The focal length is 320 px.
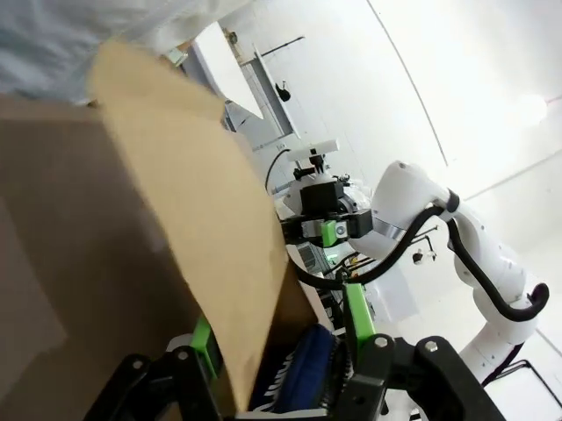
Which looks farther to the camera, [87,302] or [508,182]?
[508,182]

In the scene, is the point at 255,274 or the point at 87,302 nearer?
the point at 87,302

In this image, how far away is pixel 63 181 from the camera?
188 mm

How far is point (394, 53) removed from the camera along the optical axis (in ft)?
11.375

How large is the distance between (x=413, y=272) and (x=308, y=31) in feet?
10.859

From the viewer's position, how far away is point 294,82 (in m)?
3.693

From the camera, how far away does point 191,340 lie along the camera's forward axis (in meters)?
0.122

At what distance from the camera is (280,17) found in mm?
3477

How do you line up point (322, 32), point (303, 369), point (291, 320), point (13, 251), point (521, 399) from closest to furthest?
point (13, 251), point (303, 369), point (291, 320), point (521, 399), point (322, 32)

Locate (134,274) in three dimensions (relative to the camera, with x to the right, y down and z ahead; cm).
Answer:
(-11.5, 4.7, 23.0)

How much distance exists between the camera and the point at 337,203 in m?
0.423

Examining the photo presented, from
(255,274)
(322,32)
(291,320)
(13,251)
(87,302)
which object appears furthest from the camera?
(322,32)

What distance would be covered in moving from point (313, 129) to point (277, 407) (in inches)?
150.47

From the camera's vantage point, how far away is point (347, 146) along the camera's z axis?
3835mm

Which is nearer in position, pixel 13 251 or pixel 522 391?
pixel 13 251

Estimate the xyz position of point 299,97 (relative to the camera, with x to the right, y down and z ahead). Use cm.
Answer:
(22.7, -144.1, 373.4)

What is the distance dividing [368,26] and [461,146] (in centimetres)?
194.6

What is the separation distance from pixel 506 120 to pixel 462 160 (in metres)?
0.921

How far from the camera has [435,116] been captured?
11.826 feet

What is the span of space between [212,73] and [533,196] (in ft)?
15.722

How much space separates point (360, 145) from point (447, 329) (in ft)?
8.324

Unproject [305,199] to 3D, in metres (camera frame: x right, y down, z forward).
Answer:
(0.033, -0.022, 0.440)

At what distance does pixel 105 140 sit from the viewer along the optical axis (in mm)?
252
